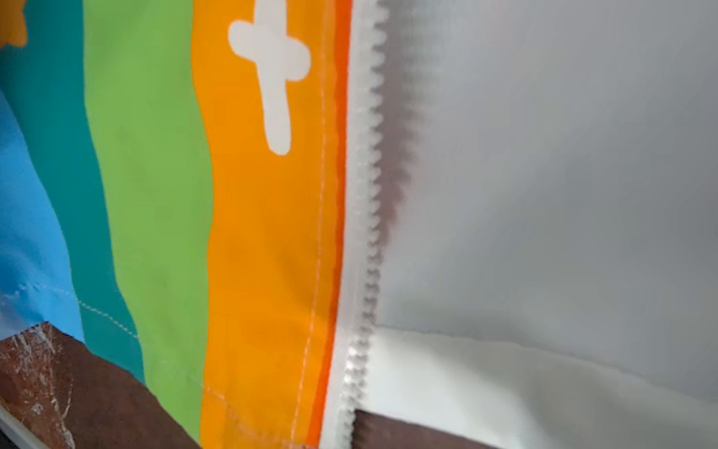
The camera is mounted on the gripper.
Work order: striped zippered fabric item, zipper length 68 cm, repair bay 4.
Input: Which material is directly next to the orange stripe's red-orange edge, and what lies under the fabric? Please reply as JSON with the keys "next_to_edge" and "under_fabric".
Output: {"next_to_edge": "white zipper", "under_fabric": "brown surface"}
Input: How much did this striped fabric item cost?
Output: Can't tell from the photo.
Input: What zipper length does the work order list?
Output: 68 cm
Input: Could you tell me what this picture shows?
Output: It is a close-up of colorful striped fabric in blue, teal, green and orange, edged with a white zipper, next to pale grey-white material over a brown surface.
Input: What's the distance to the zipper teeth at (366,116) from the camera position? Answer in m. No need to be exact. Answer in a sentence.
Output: The zipper teeth at (366,116) lies at roughly 0.11 m from the camera.
